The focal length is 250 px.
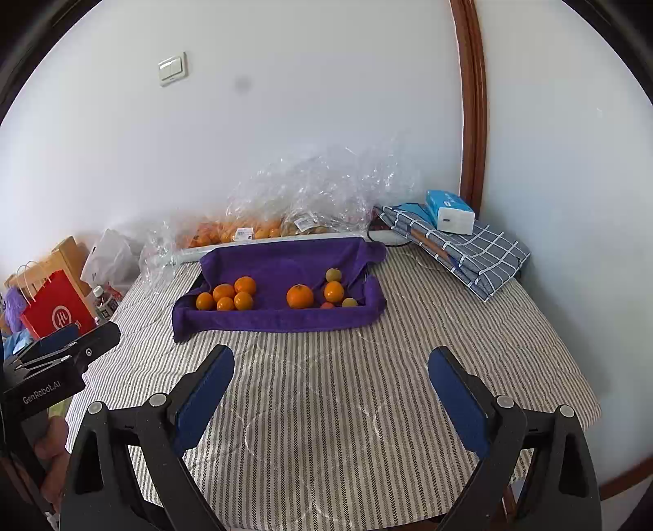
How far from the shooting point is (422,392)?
0.272 metres

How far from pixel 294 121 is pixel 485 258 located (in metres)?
0.542

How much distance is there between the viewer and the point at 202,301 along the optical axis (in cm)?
39.9

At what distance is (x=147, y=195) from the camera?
0.590m

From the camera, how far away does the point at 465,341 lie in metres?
0.322

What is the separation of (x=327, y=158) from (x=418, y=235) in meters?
0.312

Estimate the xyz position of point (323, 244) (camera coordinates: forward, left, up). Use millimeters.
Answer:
(510, 15, 69)

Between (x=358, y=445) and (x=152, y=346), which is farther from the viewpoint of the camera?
(x=152, y=346)

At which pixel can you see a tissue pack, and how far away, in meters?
(449, 211), 0.478 meters

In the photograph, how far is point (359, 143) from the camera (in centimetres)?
57.9

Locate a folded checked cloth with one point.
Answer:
(469, 251)

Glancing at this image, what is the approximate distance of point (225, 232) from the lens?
61.2 cm

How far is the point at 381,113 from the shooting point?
0.535m

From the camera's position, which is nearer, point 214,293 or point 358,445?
point 358,445

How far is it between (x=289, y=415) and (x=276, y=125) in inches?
24.23

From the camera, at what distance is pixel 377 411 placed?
261mm

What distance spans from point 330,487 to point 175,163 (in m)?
0.779

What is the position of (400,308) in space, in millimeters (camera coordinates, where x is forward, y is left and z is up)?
(389, -112, -48)

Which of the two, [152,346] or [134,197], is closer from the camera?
[152,346]
